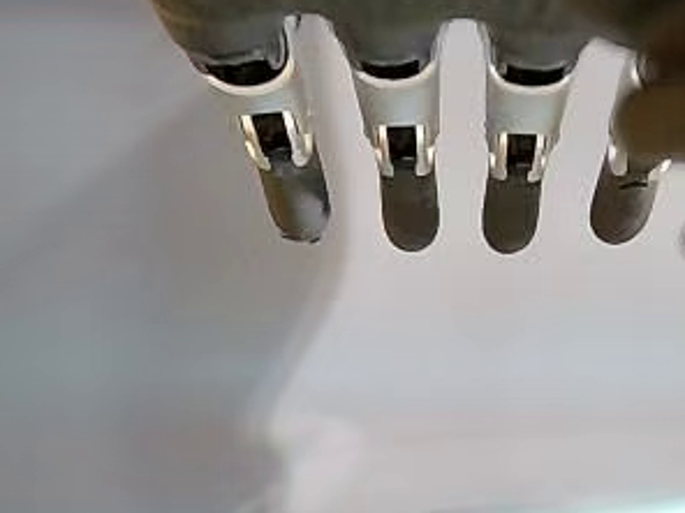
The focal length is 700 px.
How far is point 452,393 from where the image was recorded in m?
0.709

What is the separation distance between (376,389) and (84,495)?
0.942ft

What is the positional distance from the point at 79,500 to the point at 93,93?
0.367 meters

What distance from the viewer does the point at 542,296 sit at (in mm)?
724

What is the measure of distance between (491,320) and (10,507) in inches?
19.07

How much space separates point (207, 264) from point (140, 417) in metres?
0.156

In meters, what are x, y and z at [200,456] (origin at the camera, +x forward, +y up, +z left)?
(0.684, -0.195, 0.136)

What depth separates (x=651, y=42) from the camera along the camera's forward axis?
0.107 meters

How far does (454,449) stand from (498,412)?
6.1cm

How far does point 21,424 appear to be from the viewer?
0.663 meters

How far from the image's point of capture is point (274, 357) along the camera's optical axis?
0.697m

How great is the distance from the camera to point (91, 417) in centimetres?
67.1

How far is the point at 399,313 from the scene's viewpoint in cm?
70.6

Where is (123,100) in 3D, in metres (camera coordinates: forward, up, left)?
(0.686, 0.133, 0.188)

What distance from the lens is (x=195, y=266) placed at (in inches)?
27.14

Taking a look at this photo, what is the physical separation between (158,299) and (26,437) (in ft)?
0.553

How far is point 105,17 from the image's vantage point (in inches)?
27.08

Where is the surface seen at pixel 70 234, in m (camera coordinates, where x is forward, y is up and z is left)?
(0.675, 0.014, 0.236)
